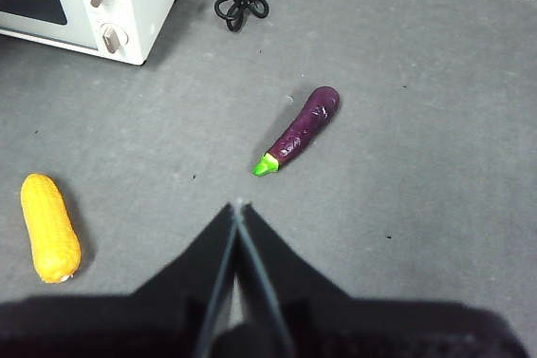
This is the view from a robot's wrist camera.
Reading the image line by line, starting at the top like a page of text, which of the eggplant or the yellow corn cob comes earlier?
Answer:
the eggplant
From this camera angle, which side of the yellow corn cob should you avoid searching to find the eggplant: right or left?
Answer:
left
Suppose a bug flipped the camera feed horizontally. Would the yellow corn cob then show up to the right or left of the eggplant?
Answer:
right
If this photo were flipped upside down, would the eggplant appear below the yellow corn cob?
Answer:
yes
